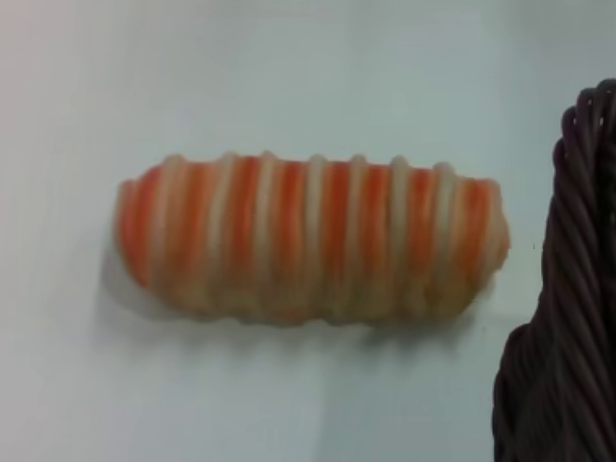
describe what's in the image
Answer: An oblong orange-red and cream striped object with raised ridges lies on a whitish surface, with a dark ribbed gripper finger at the right edge.
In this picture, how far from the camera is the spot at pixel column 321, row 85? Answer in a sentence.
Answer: In this image, the depth of the spot at pixel column 321, row 85 is roughly 438 millimetres.
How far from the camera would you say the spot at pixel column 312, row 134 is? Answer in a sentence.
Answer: The camera depth at the spot at pixel column 312, row 134 is 423 millimetres.
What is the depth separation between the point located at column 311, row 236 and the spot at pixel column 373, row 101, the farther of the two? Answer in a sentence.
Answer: The depth of the spot at pixel column 373, row 101 exceeds that of the point located at column 311, row 236 by 96 millimetres.
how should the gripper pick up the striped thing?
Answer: gently, across its narrow middle
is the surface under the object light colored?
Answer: yes, it's whitish
